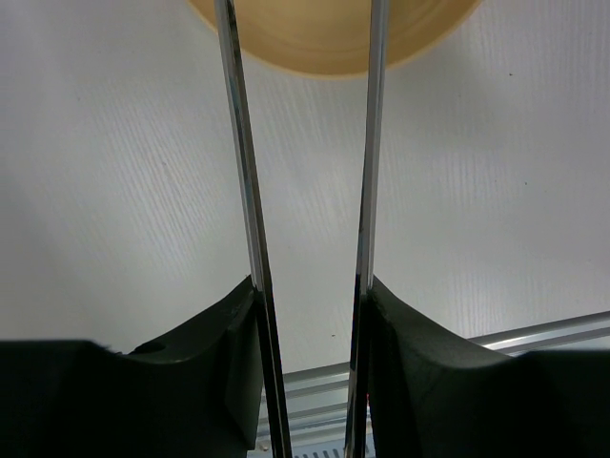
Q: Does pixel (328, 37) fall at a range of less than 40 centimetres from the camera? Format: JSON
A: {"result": true}
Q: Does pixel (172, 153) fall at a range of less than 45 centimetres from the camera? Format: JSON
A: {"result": true}
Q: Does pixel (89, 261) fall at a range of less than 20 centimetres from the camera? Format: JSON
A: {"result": false}
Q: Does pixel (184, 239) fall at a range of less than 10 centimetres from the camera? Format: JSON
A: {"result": false}
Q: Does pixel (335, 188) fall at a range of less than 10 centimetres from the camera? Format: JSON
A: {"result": false}
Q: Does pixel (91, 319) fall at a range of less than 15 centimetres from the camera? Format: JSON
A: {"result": false}
